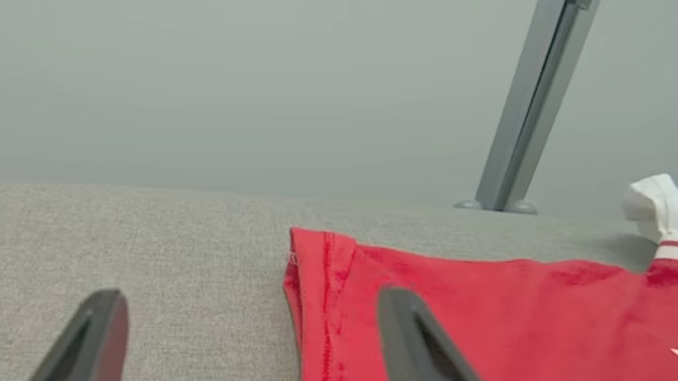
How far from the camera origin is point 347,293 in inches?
12.03

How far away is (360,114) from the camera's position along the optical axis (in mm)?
734

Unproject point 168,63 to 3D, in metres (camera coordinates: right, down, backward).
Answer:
(-0.182, -0.137, -0.680)

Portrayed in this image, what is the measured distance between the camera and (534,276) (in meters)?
0.35

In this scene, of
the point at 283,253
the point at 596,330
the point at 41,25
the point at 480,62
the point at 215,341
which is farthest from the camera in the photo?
the point at 480,62

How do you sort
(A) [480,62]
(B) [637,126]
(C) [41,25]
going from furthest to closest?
(B) [637,126] > (A) [480,62] > (C) [41,25]

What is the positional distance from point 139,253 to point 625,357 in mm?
254

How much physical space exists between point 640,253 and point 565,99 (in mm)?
365

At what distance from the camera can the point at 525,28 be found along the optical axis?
2.355 ft

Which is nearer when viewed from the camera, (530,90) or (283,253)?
(283,253)

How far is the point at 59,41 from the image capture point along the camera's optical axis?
65.3 cm

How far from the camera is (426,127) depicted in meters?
0.75

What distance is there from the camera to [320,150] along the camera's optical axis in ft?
2.44

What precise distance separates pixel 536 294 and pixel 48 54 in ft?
1.84

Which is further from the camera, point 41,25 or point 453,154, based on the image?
point 453,154

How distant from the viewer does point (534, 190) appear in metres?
0.82

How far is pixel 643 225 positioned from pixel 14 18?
23.83 inches

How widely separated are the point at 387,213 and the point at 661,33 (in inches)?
18.73

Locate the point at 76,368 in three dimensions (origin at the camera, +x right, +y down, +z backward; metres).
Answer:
(-0.036, 0.024, -0.081)

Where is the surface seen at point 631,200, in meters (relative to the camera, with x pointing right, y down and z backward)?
(0.183, 0.008, -0.415)

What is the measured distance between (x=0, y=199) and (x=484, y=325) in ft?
1.00

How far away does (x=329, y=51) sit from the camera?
69.8 centimetres
